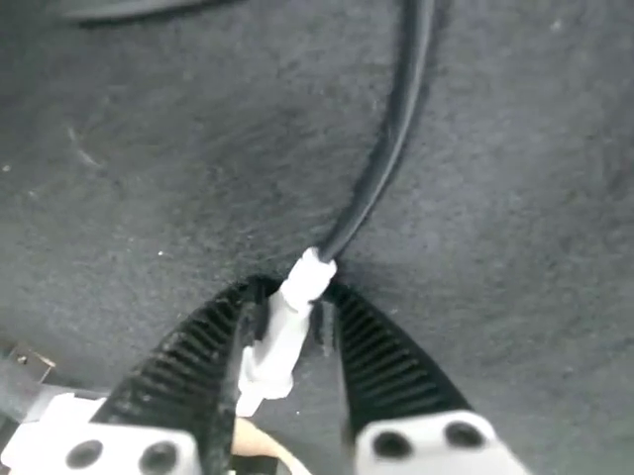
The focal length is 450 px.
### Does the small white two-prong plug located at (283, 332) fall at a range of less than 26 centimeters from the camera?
Yes

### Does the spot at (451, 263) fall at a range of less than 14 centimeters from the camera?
Yes

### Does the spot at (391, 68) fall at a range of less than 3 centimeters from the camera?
No

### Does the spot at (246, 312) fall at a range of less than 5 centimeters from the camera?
No

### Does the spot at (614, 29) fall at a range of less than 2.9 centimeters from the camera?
No

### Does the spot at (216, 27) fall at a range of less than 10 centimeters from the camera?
Yes

